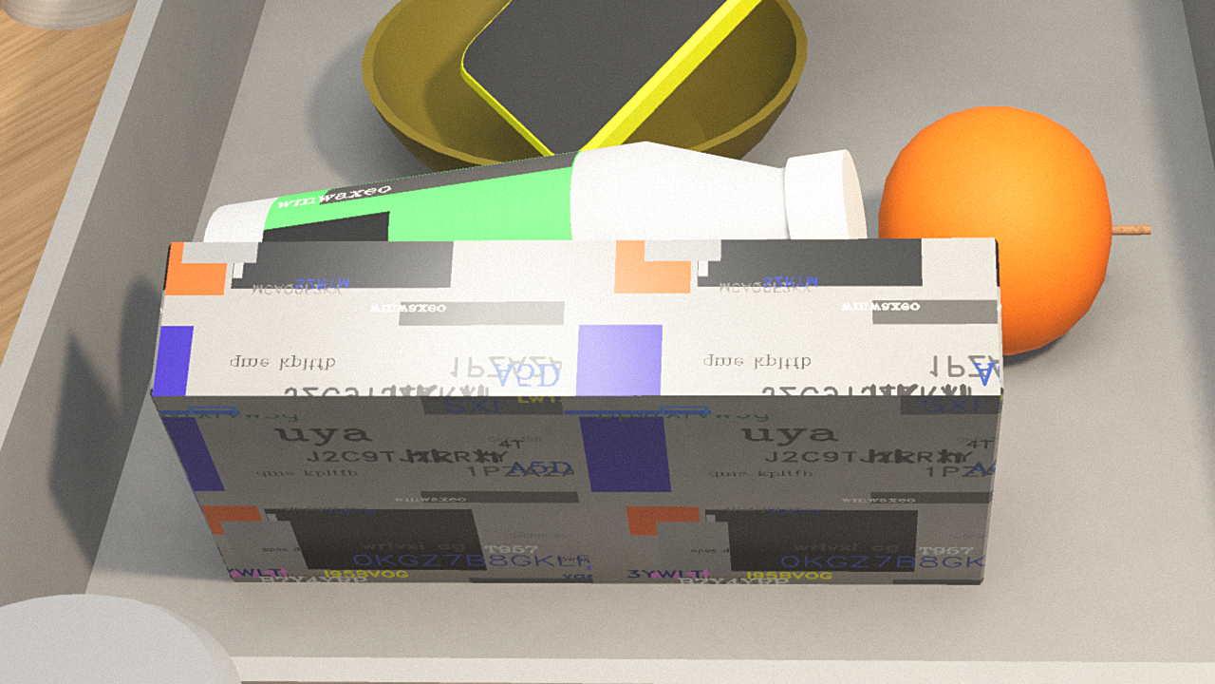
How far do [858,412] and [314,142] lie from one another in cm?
29.0

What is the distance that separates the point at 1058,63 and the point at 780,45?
0.094 metres

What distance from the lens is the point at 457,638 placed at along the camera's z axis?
2.215 feet

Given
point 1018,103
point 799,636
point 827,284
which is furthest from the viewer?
point 1018,103

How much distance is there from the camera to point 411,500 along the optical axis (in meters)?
0.652

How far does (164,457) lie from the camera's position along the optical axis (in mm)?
735

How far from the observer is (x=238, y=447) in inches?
24.87

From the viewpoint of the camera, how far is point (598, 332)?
0.612 m

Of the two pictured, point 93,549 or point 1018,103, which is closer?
point 93,549

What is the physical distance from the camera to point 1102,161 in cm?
82.2

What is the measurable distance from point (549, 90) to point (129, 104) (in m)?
0.112

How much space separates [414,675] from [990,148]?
0.766 ft

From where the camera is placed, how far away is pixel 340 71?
0.882m

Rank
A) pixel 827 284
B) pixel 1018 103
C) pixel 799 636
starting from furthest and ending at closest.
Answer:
pixel 1018 103 > pixel 799 636 > pixel 827 284

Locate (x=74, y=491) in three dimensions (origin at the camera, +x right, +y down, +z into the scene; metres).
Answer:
(-0.126, 0.035, 0.685)

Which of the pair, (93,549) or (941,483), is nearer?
(941,483)

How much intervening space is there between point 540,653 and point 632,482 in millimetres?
55

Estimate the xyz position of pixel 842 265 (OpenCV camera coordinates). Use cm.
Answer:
(5.0, -1.6, 61.5)

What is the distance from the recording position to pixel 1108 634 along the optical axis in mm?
666

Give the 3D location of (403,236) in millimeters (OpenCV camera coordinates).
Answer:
(-47, -24, 667)

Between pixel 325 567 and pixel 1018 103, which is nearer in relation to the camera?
pixel 325 567

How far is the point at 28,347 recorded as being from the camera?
0.653m

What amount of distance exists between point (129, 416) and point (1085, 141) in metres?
0.285
